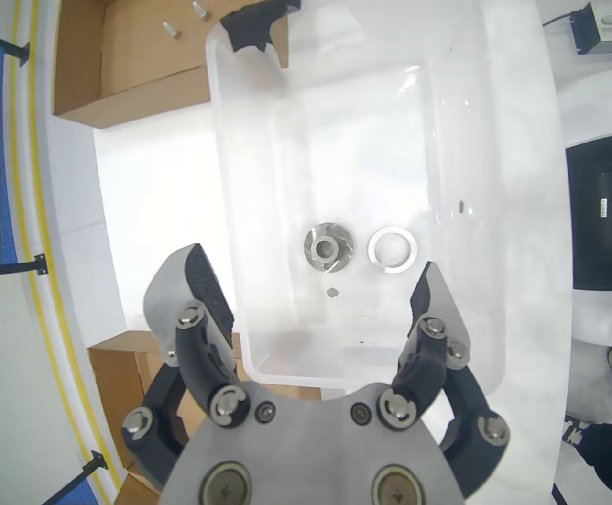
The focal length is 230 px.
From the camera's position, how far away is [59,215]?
1357mm

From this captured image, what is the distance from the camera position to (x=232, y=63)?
0.199m

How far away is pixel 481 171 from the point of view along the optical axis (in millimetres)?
218

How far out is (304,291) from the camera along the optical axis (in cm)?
28.2

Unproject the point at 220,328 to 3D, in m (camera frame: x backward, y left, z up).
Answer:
(-0.094, 0.036, -0.031)

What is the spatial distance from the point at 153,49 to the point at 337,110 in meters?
0.276

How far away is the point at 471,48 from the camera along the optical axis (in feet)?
0.668

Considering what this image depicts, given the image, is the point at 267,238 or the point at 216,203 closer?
the point at 267,238

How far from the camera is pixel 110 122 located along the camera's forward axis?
12.56 inches

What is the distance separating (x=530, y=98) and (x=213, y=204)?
366mm

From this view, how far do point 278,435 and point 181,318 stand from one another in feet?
0.174

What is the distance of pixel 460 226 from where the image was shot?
0.230 metres

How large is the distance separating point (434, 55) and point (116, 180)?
1.478 feet

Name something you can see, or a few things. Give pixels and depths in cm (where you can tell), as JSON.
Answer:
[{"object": "clear plastic tray", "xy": [230, 201]}, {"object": "steel flanged hub", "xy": [328, 247], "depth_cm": 26.0}, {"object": "silver ring", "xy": [392, 248]}]

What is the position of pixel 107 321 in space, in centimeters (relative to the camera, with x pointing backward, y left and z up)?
(-133.6, 122.1, -41.3)

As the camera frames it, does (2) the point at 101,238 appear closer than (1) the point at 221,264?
No

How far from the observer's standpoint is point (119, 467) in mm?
1456

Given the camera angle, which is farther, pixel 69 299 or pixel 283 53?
pixel 69 299
